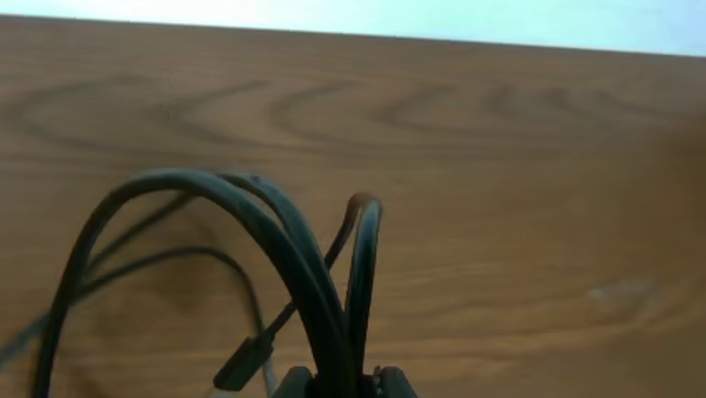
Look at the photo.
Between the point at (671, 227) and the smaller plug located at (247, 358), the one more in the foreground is the smaller plug located at (247, 358).
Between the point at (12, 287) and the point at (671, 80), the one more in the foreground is the point at (12, 287).
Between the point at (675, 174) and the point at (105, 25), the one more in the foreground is the point at (105, 25).
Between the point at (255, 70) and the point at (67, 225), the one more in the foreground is the point at (67, 225).
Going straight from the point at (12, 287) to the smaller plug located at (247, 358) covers 156 mm.
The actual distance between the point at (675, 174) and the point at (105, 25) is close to 616 mm.
